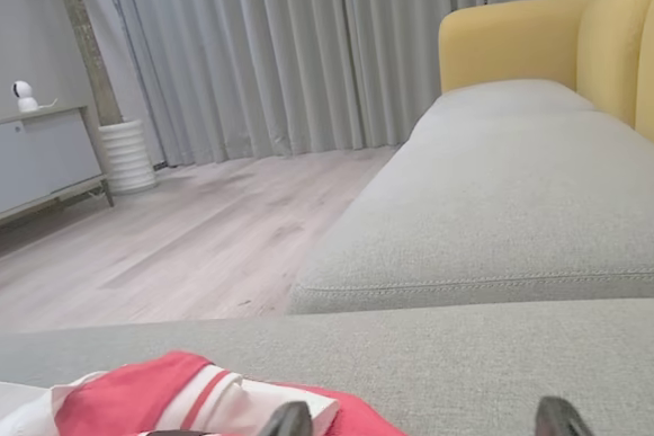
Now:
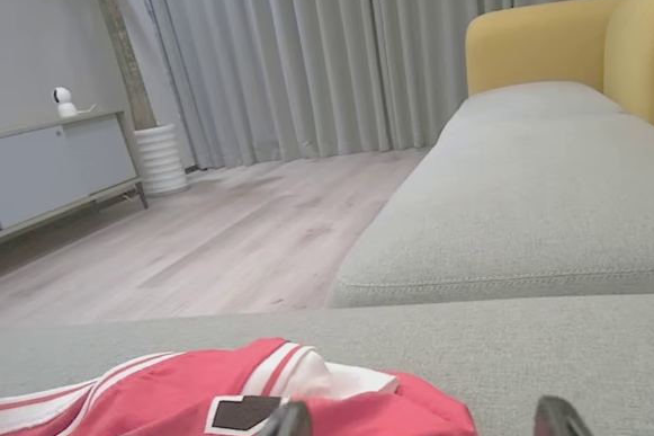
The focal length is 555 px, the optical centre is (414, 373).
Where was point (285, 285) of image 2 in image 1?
[253, 286]
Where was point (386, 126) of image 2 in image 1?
[360, 124]
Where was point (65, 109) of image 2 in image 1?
[26, 104]
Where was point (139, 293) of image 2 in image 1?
[100, 294]
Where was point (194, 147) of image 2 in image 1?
[162, 143]
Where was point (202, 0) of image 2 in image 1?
out of view
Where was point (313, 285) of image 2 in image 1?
[282, 286]
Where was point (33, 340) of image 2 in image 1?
out of view
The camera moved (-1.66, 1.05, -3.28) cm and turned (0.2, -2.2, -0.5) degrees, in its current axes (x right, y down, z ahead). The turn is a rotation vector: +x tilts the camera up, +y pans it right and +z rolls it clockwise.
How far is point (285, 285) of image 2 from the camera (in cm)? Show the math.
Same point in image 1: (253, 286)
Lens distortion: small
With the camera's turn undone = (253, 286) rotated by (-0.2, 2.2, 0.5) degrees = (277, 288)
Parallax in x = 277 - 285 = -8 px, too small to triangulate
Estimated depth ~ 164.3 cm
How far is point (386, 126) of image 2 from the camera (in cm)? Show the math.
Same point in image 1: (360, 124)
Lens distortion: small
With the camera's turn undone = (360, 124) rotated by (-0.2, 2.2, 0.5) degrees = (384, 127)
Parallax in x = 384 - 386 = -2 px, too small to triangulate
Estimated depth ~ 357.8 cm
